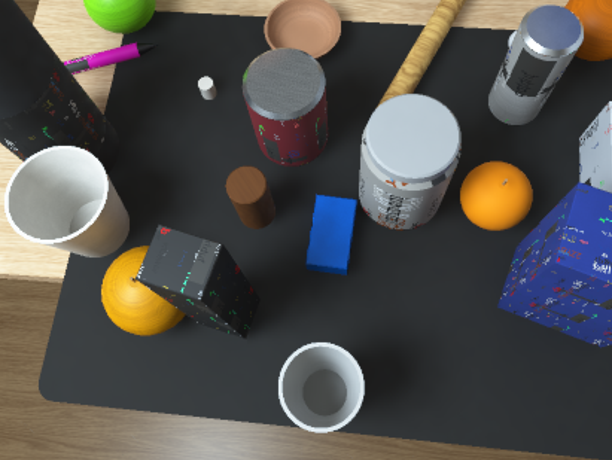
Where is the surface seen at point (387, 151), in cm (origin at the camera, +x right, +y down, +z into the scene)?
(6.5, -6.3, 47.9)

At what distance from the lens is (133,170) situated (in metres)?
0.636

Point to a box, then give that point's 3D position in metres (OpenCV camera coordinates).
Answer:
(609, 268), at (0.203, 0.026, 0.407)

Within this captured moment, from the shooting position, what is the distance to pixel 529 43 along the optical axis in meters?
0.504

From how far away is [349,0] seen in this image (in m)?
0.685

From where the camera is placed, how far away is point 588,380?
1.796ft

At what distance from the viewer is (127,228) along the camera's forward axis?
1.992 feet

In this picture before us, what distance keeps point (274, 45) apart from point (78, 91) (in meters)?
0.218

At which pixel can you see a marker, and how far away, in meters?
(107,57), 0.662 meters

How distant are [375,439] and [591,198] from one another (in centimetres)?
108.7

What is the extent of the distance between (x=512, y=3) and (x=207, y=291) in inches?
19.58

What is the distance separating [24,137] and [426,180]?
339 millimetres

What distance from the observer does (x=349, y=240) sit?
573 millimetres

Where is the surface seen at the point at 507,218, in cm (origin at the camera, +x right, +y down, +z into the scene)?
(18.1, -1.1, 54.8)

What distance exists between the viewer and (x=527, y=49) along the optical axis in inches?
20.04

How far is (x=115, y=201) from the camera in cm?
55.3
